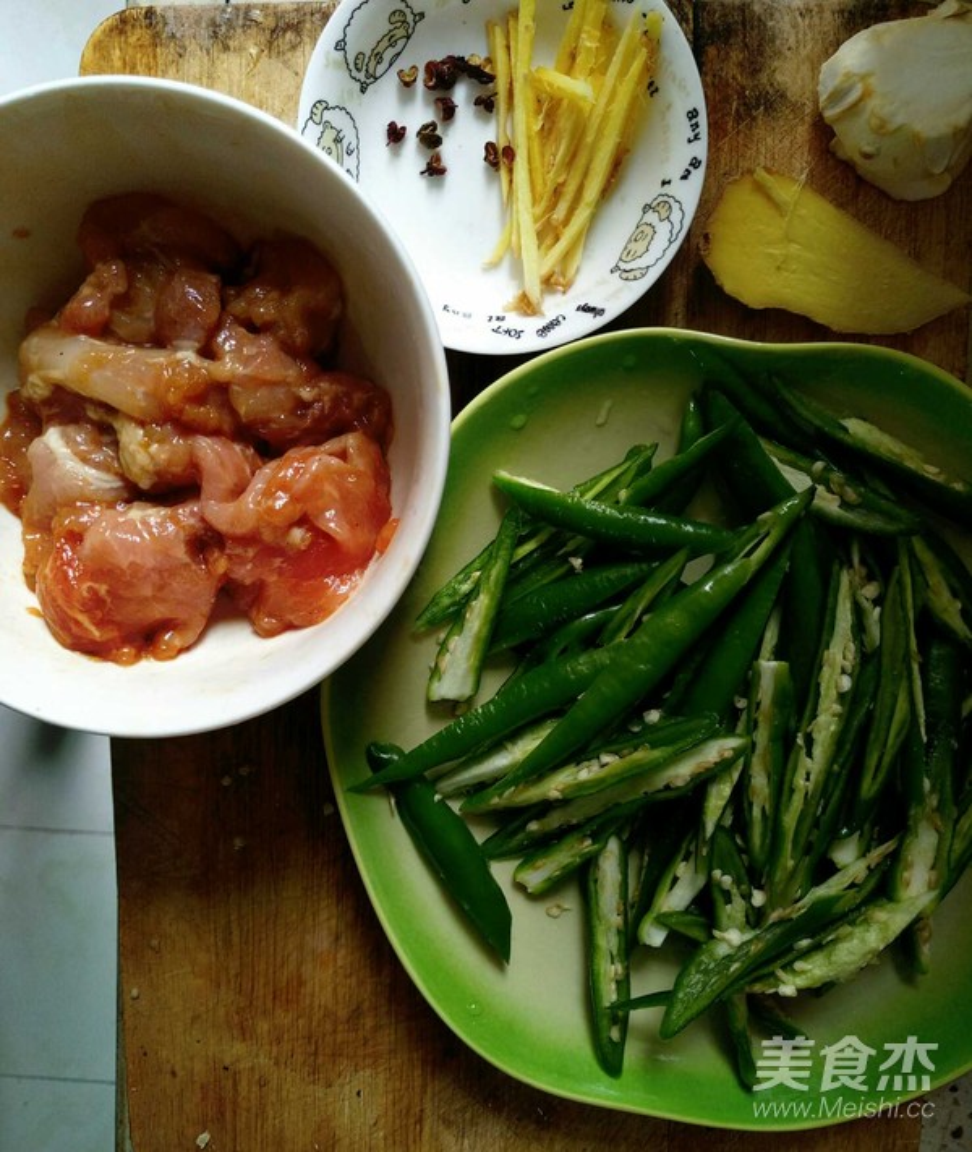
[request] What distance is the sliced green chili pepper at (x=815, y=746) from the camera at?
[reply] 42.8 centimeters
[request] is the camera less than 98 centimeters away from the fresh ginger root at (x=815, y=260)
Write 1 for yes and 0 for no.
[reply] 1
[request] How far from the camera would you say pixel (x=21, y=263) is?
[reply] 38.5 centimeters
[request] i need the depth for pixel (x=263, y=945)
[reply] 44.4 centimeters
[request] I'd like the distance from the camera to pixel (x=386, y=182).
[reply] 45.1 centimeters
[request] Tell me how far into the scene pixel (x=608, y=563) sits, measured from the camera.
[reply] 43.0 centimeters
